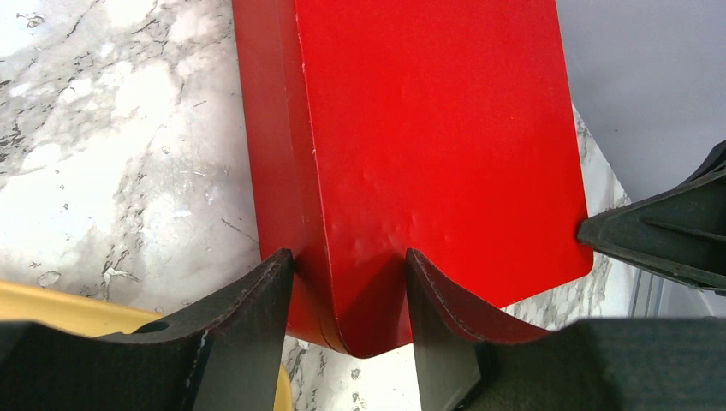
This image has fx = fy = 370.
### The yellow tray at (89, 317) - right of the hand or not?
No

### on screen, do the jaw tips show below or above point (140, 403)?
Above

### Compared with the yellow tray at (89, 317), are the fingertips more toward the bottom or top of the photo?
Top

